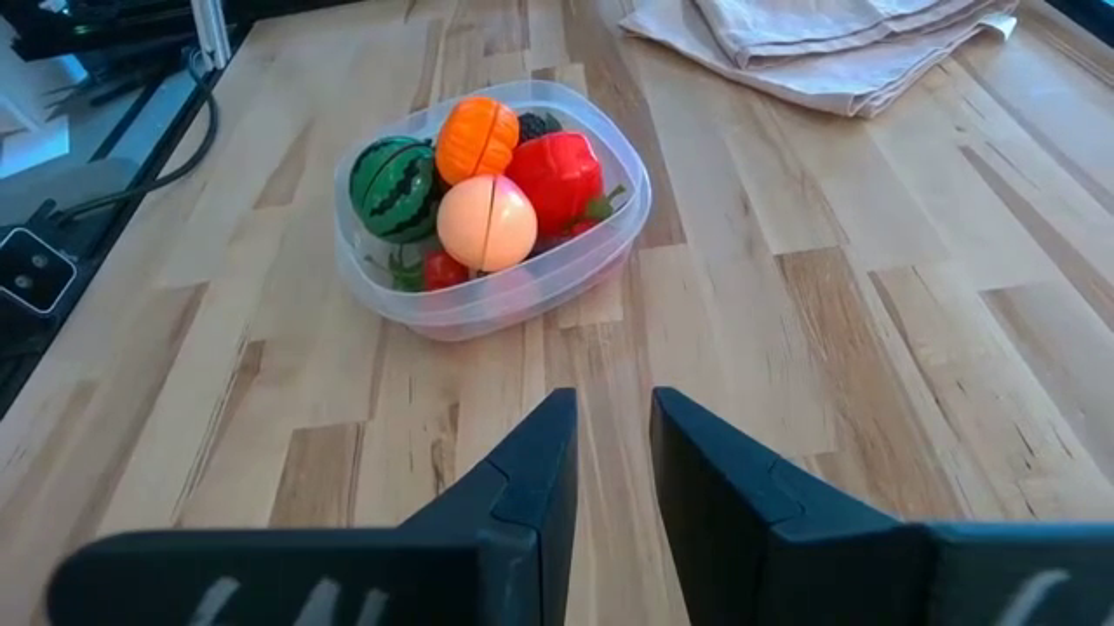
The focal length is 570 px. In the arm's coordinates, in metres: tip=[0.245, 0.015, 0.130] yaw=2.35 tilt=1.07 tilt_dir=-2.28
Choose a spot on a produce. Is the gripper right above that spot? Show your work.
Produce: pixel (484, 221)
Spot straight below the gripper: (651, 598)
Error right in the image ≈ -0.062 m
Error up in the image ≈ 0.148 m
Image right, in the arm's axes = (cos(yaw), sin(yaw)) = (cos(2.35), sin(2.35)) = (-0.703, 0.711)
Image up, in the arm's axes = (-sin(yaw), cos(yaw)) = (-0.711, -0.703)
Move = error right × image right + error up × image up = -0.062 × (-0.703, 0.711) + 0.148 × (-0.711, -0.703) = (-0.062, -0.148) m
New position = tip + move = (0.245, 0.015) + (-0.062, -0.148) = (0.183, -0.133) m
Distance to move = √((-0.062)² + (-0.148)²) = 0.160 m
Lined up (within 0.02 m)? 0.160 ≥ 0.02, so no
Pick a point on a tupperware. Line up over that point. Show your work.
Tupperware: pixel (507, 310)
Spot straight below the gripper: (651, 598)
Error right in the image ≈ -0.056 m
Error up in the image ≈ 0.117 m
Image right, in the arm's axes = (cos(yaw), sin(yaw)) = (cos(2.35), sin(2.35)) = (-0.703, 0.711)
Image up, in the arm's axes = (-sin(yaw), cos(yaw)) = (-0.711, -0.703)
Move = error right × image right + error up × image up = -0.056 × (-0.703, 0.711) + 0.117 × (-0.711, -0.703) = (-0.044, -0.122) m
New position = tip + move = (0.245, 0.015) + (-0.044, -0.122) = (0.201, -0.107) m
Distance to move = √((-0.044)² + (-0.122)²) = 0.130 m
Lined up before moving (within 0.02 m)? 0.130 ≥ 0.02, so no
